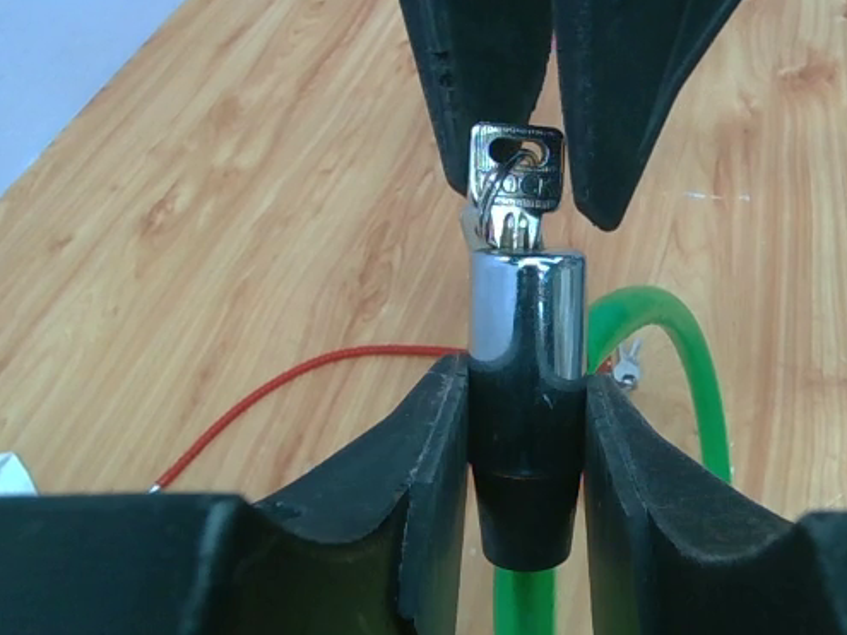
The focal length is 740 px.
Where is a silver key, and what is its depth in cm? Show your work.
Location: (517, 153)
Opposite edges: (510, 252), (519, 126)
Size in the image = sqrt((519 - 510)^2 + (252 - 126)^2) = 126 px
Physical size: about 2.2 cm
Depth = focal length * physical size / size in the image = 740 * 2.2 / 126 = 12.9 cm
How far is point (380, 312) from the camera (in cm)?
45.2
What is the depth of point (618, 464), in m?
0.094
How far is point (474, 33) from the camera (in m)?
0.131
